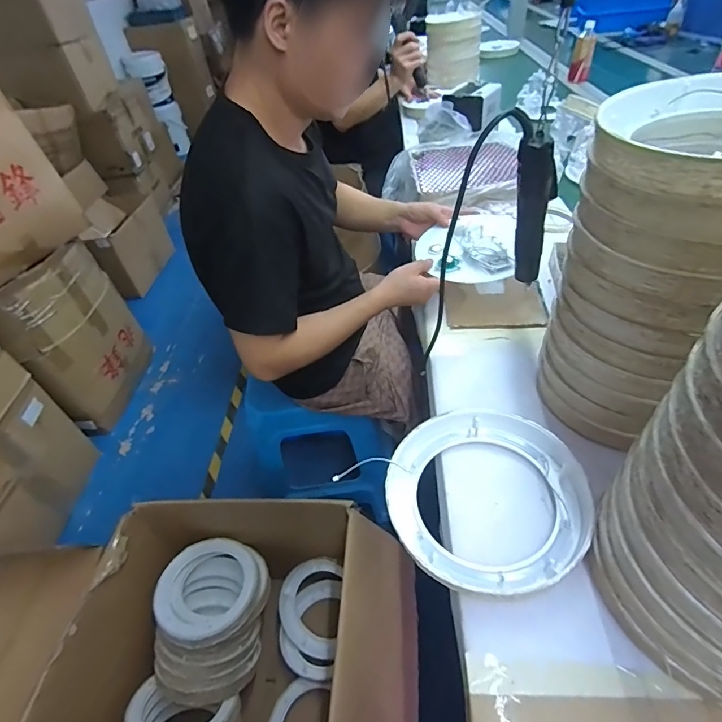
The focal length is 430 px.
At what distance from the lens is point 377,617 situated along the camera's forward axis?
0.75 m

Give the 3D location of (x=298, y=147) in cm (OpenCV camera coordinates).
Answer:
(-9.8, -33.1, 66.2)

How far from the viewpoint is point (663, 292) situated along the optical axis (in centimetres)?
38.0

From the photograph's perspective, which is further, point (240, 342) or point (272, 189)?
point (240, 342)

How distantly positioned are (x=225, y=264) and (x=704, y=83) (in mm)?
587

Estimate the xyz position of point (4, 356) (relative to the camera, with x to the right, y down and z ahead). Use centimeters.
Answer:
(-106.0, -1.3, 127.0)

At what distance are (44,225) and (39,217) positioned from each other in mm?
28

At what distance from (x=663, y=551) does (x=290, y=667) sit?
0.99 m

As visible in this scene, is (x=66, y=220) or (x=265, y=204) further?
(x=66, y=220)

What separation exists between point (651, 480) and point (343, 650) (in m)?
0.57

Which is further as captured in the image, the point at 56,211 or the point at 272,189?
the point at 56,211

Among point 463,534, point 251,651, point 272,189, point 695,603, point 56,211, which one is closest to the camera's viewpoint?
point 695,603

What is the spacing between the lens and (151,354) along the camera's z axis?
2029mm

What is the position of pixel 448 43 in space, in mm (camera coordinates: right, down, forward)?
(380, -1382, 1860)

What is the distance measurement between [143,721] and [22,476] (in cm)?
79.4

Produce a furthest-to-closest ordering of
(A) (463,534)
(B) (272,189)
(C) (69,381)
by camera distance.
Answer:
(C) (69,381) > (B) (272,189) > (A) (463,534)

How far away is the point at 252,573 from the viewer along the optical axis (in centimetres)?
96.1

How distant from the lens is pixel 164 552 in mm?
967

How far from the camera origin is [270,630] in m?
1.07

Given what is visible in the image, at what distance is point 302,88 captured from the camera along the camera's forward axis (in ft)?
1.88

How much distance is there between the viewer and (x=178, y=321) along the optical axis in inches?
88.12

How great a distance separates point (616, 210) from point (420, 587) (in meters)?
0.80
